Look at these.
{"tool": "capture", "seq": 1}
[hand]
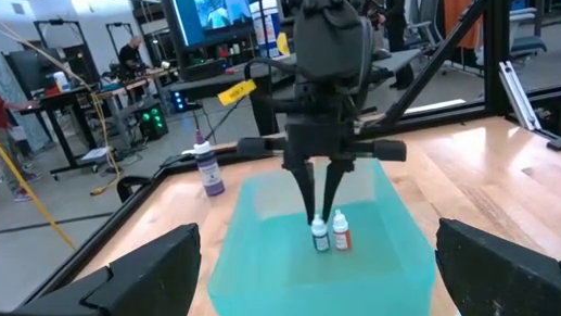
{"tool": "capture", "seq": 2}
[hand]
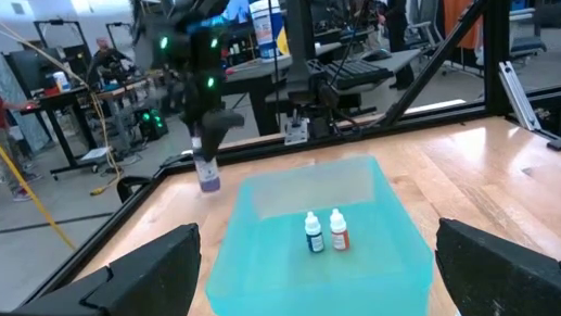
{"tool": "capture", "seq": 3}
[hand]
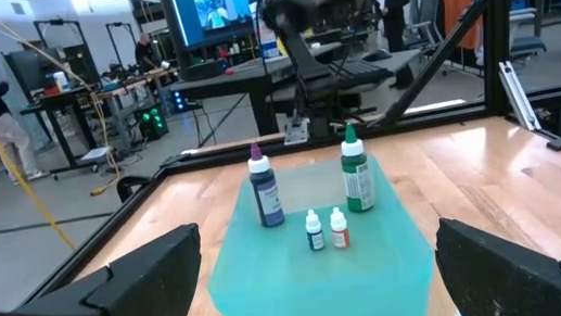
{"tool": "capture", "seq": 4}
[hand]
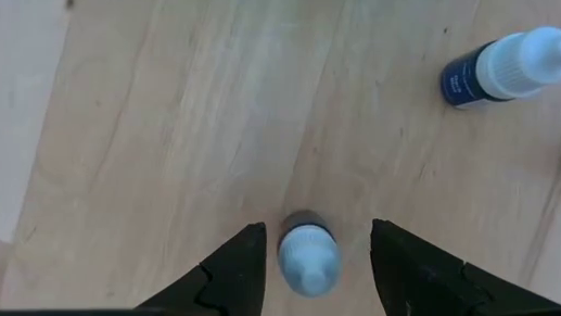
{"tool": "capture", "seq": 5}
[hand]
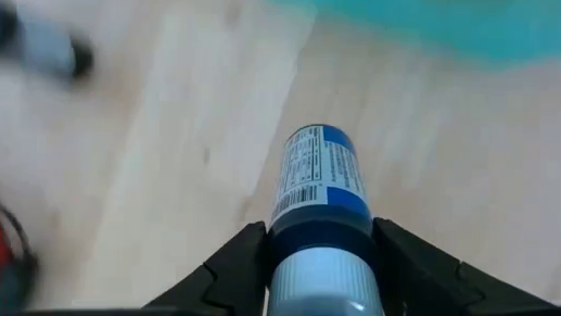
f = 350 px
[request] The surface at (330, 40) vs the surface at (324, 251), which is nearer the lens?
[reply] surface at (324, 251)
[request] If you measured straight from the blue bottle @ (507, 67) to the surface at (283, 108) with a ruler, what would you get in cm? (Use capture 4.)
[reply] 7.1
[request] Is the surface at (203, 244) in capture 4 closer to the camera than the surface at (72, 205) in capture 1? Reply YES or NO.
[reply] YES
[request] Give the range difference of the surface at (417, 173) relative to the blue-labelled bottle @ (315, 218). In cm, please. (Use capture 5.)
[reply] 11.9
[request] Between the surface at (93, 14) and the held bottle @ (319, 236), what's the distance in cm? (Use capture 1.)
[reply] 510.3
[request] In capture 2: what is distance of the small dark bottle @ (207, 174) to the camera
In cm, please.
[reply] 62.1
